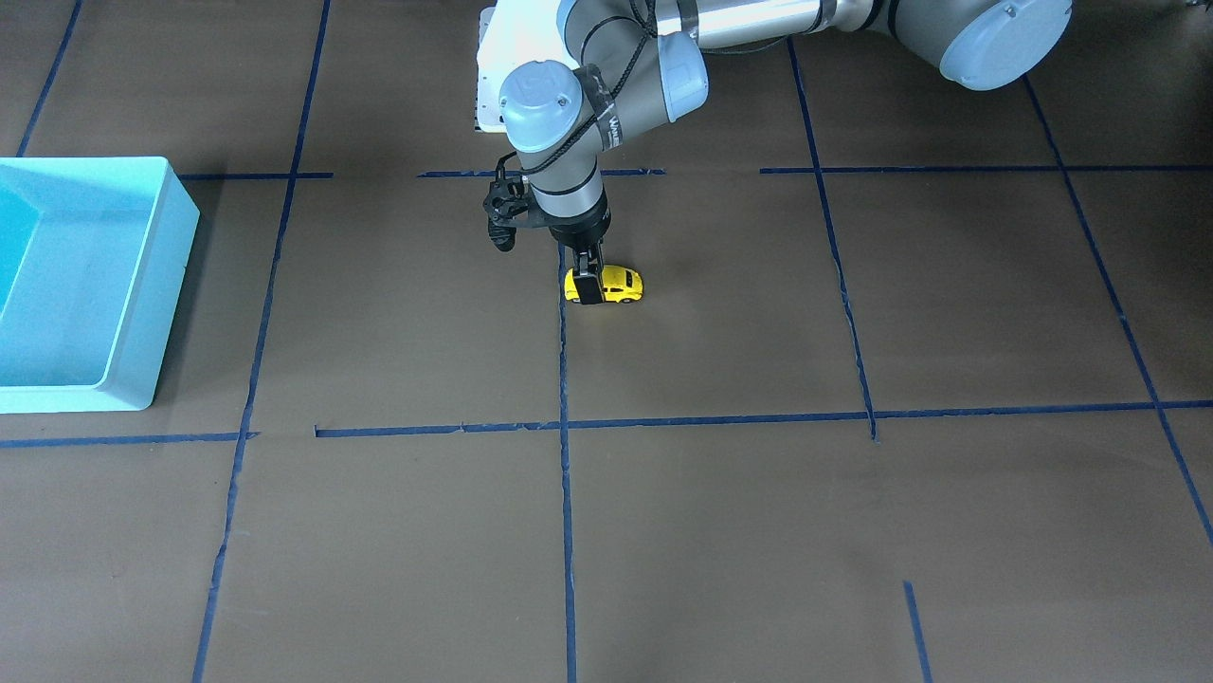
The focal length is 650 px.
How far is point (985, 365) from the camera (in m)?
0.894
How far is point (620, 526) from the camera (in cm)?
78.2
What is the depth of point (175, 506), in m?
0.778
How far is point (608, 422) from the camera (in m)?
0.838
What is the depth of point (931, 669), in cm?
73.7
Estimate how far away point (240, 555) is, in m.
0.754
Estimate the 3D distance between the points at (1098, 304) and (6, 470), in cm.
144.6
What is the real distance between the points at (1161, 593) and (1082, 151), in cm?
68.2
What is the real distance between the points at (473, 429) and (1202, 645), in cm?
89.3
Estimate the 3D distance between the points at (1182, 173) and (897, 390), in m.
0.665
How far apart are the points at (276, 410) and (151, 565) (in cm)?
21.4
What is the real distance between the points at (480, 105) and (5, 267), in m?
0.677
